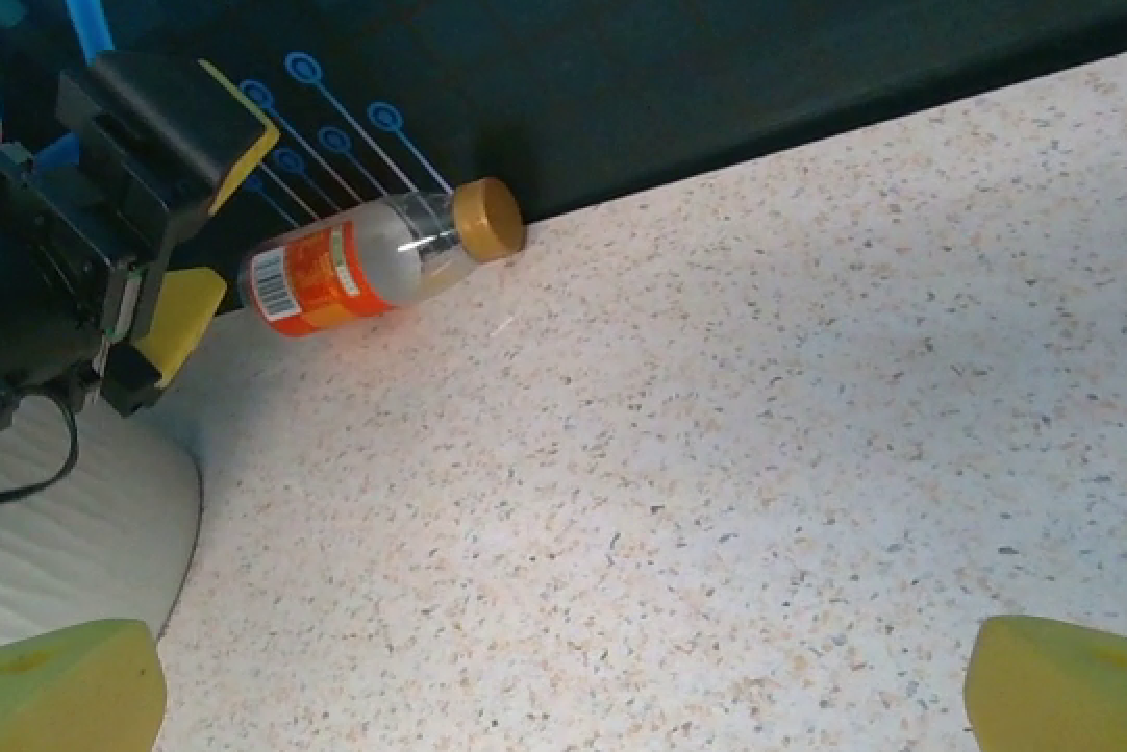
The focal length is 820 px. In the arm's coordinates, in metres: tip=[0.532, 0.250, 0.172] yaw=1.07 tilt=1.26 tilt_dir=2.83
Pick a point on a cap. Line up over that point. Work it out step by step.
Cap: pixel (488, 219)
Spot straight below the gripper: below the image
Gap right in the image ≈ -0.105 m
Gap up in the image ≈ 0.277 m
Image right, in the arm's axes = (cos(yaw), sin(yaw)) = (cos(1.07), sin(1.07)) = (0.480, 0.877)
Image up, in the arm's axes = (-sin(yaw), cos(yaw)) = (-0.877, 0.480)
Move = gap right × image right + gap up × image up = -0.105 × (0.480, 0.877) + 0.277 × (-0.877, 0.480) = (-0.293, 0.041) m
Goal = tip + move = (0.532, 0.250) + (-0.293, 0.041) = (0.239, 0.291) m
Distance to move = √((-0.293)² + 0.041²) = 0.296 m
Already lined up (within 0.02 m)? 0.296 ≥ 0.02, so no
